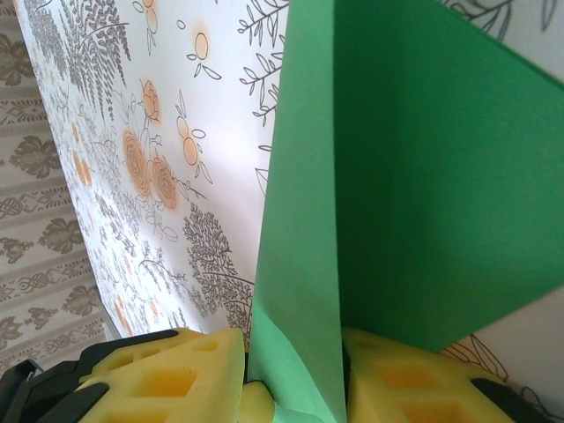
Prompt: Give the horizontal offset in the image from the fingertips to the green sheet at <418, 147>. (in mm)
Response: 22 to the right

